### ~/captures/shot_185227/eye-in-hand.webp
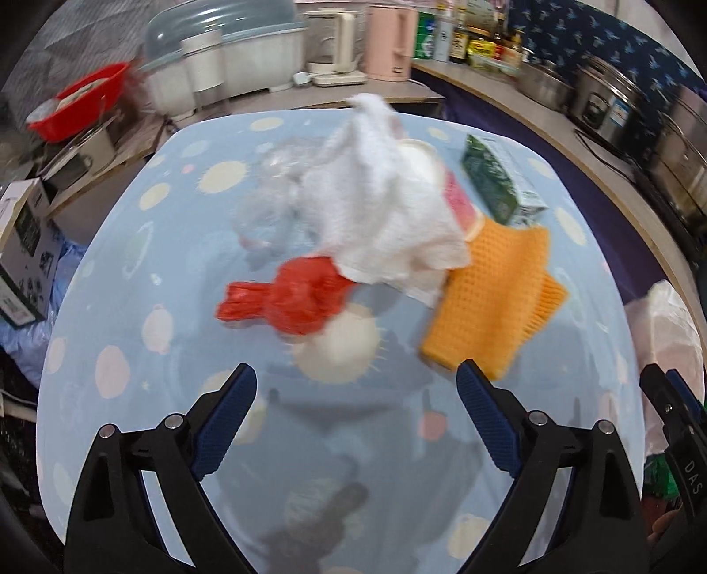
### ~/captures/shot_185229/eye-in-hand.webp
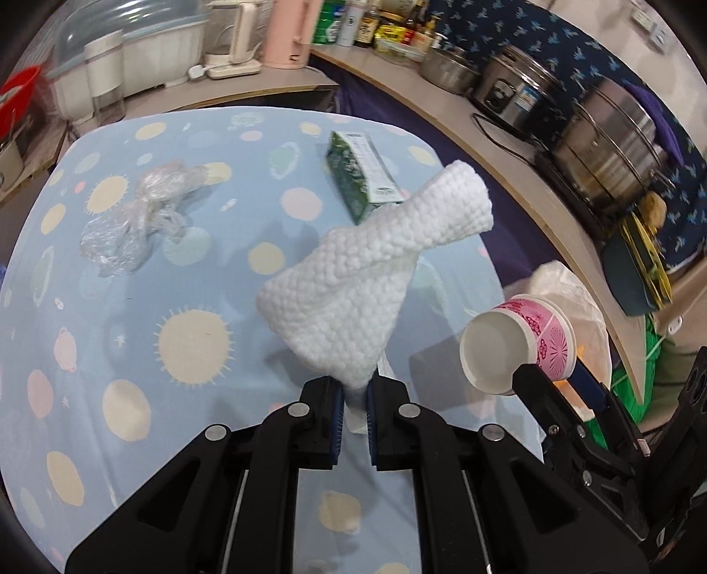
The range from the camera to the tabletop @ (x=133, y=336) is 16.6 centimetres.
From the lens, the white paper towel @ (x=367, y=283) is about 8.4 centimetres away.
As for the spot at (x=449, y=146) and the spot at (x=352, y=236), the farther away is the spot at (x=449, y=146).
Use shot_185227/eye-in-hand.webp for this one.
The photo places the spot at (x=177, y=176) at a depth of 27.3 centimetres.
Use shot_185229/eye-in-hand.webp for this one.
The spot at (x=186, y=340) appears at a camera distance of 18.3 centimetres.
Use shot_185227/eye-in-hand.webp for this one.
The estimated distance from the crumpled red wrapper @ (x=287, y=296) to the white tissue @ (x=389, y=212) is 7.2 centimetres.
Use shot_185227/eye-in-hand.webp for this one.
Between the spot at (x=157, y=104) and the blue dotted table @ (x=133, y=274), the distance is 49.6 centimetres.
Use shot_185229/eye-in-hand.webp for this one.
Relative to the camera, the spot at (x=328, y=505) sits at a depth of 15.7 centimetres.
